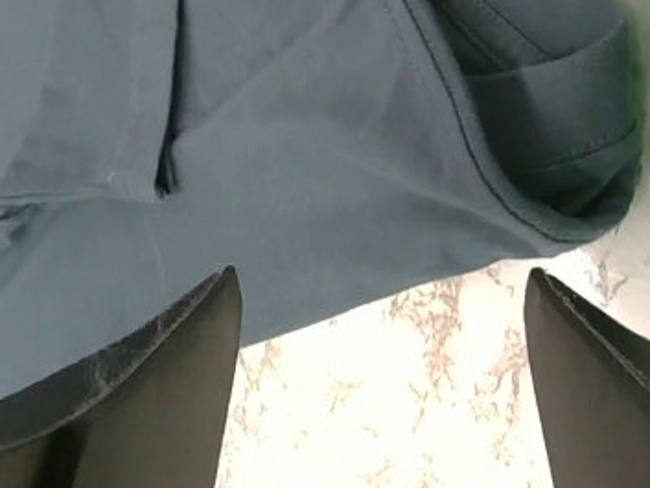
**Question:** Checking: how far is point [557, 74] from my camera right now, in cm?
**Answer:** 18 cm.

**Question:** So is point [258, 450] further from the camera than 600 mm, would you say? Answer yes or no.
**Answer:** No.

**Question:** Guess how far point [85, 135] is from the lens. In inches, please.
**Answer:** 12 in.

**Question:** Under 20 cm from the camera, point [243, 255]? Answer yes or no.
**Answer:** No.

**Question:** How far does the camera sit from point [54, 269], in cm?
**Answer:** 35 cm.

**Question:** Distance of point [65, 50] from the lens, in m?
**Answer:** 0.31 m.

